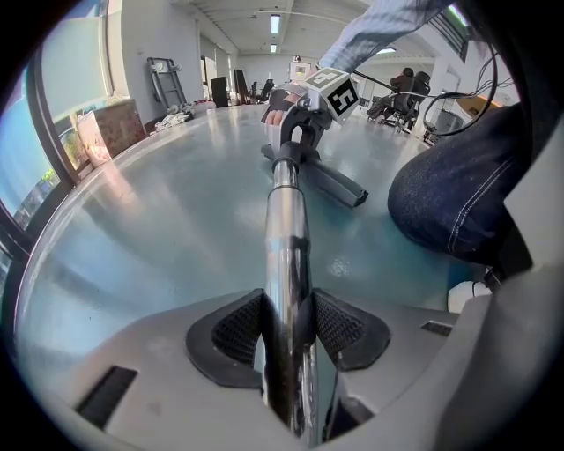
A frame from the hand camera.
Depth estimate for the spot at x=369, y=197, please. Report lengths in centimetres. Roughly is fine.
approx. 23 centimetres
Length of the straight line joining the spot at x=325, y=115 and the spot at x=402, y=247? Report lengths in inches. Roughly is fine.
approx. 10 inches
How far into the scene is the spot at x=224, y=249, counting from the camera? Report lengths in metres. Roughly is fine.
approx. 0.15 metres
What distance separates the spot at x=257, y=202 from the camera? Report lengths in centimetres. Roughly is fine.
approx. 20 centimetres
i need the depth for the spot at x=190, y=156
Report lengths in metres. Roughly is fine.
approx. 0.33 metres
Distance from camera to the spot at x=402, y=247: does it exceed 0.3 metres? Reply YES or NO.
NO
